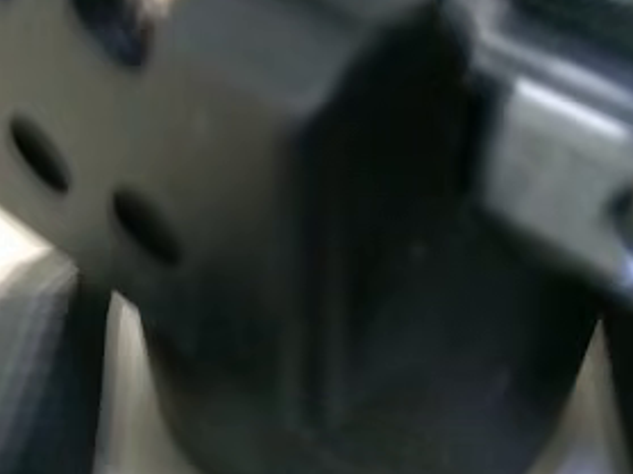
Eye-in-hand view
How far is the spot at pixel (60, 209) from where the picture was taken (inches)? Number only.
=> 2.4
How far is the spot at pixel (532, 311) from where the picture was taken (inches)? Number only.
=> 2.7
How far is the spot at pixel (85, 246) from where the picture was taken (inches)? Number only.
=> 2.4
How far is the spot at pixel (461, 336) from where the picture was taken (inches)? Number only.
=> 2.6
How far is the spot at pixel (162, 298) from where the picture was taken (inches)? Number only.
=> 2.4
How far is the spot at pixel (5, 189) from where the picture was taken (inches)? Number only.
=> 2.5
